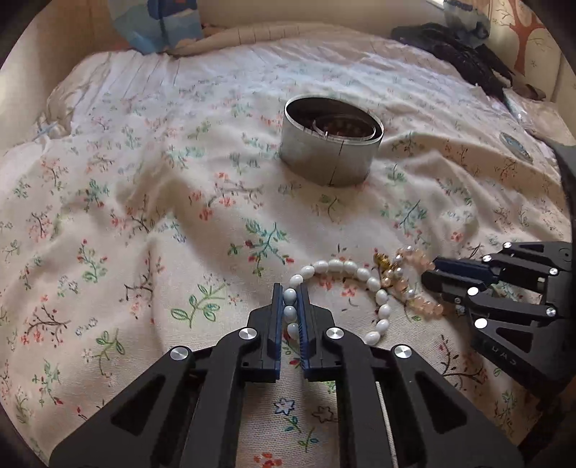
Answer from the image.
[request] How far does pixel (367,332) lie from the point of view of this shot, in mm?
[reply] Around 118 millimeters
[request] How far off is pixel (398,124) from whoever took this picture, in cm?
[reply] Around 23.2 centimeters
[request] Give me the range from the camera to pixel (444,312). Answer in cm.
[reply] Around 11.4 centimeters
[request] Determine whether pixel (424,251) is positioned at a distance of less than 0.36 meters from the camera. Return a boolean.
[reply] True
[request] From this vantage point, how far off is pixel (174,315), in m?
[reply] Around 0.101 meters
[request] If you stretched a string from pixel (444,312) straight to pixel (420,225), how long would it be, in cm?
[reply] Around 7.9 centimeters
